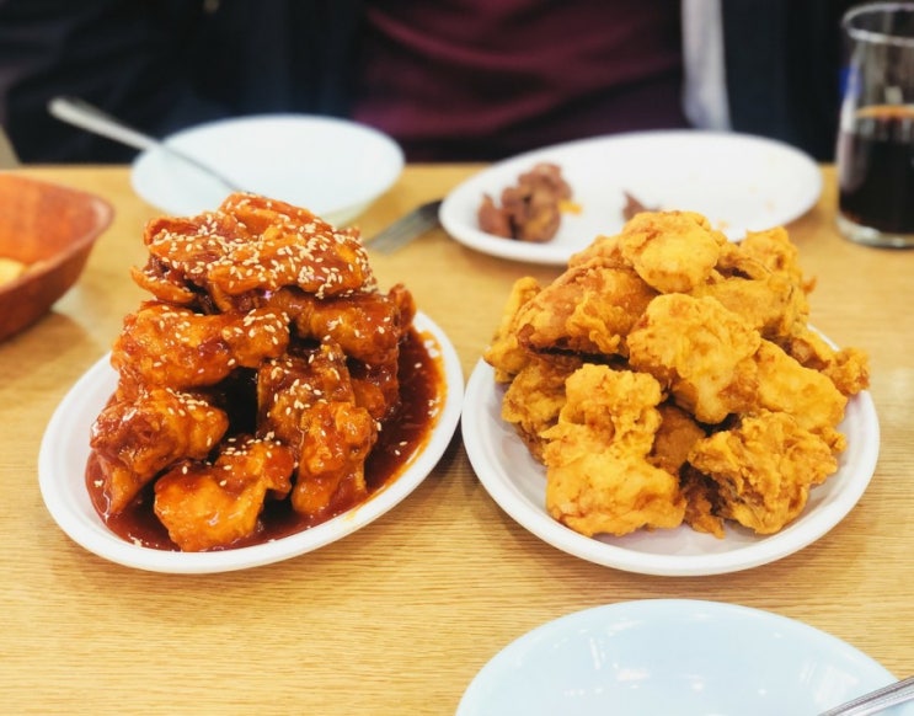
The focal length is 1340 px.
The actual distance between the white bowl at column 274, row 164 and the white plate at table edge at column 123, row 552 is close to 53.1 cm.
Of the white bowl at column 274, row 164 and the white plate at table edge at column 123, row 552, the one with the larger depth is the white bowl.
